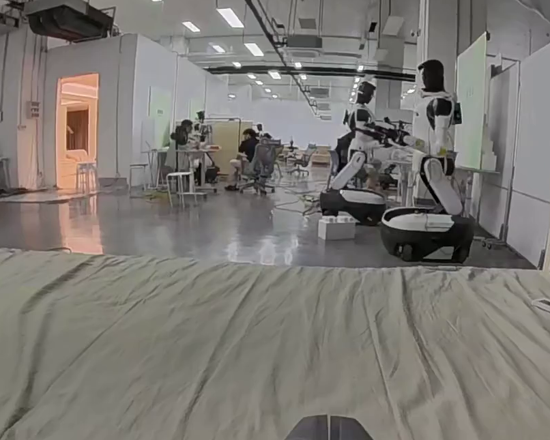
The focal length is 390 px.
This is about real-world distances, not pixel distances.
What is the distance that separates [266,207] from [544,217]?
3.677 metres

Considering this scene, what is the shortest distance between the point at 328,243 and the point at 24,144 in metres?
6.415

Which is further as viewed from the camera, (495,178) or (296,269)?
(495,178)

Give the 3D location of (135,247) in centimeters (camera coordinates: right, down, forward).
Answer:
(-126.2, 23.2, 337.1)

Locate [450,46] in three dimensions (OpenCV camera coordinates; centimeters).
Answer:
(263.8, -279.6, 527.5)

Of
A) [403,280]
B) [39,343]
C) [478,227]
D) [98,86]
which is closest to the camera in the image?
[39,343]

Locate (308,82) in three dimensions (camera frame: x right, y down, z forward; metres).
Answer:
(0.561, -2.553, 6.929)

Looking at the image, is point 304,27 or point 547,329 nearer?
point 547,329

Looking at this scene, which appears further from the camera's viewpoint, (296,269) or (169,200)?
(169,200)

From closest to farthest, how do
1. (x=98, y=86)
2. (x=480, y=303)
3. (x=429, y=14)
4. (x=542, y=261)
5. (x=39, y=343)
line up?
1. (x=39, y=343)
2. (x=480, y=303)
3. (x=542, y=261)
4. (x=429, y=14)
5. (x=98, y=86)

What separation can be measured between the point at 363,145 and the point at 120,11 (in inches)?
236.94

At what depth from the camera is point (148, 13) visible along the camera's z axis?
7.050m

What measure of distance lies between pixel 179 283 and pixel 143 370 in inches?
15.08

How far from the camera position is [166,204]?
5.553 m

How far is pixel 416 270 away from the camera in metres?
1.008

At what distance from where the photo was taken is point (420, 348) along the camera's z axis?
1.913 ft

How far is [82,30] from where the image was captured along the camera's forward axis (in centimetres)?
629.0

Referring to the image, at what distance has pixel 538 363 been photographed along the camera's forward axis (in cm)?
50.2

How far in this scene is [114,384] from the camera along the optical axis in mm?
486

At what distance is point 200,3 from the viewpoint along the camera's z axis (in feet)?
23.176

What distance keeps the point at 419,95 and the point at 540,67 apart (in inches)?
41.06

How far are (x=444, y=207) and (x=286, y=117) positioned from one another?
4.681 meters

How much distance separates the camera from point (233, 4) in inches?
272.91
